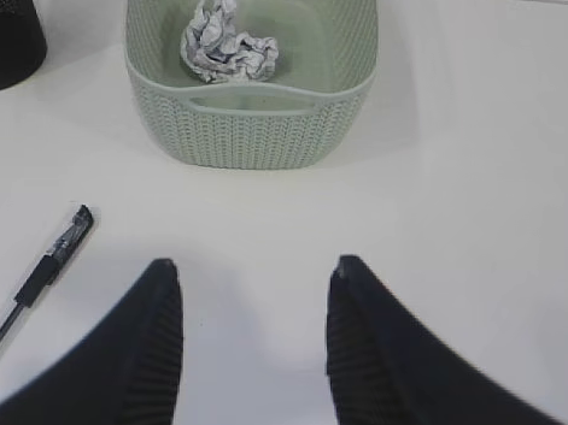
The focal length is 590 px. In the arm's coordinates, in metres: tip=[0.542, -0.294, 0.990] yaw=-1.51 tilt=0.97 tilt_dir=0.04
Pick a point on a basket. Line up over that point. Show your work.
Basket: pixel (256, 114)
Where the gripper would land: (230, 417)
Error right in the image ≈ 0.012 m
Error up in the image ≈ 0.147 m
Image right, in the arm's axes = (cos(yaw), sin(yaw)) = (cos(-1.51), sin(-1.51)) = (0.061, -0.998)
Image up, in the arm's axes = (-sin(yaw), cos(yaw)) = (0.998, 0.061)
Move = error right * image right + error up * image up = 0.012 * (0.061, -0.998) + 0.147 * (0.998, 0.061) = (0.147, -0.003) m
Target = tip + move = (0.542, -0.294) + (0.147, -0.003) = (0.689, -0.297) m
Length of the move = sqrt(0.147^2 + (-0.003)^2) = 0.147 m
Already lined up (within 0.02 m)? 0.147 >= 0.02, so no
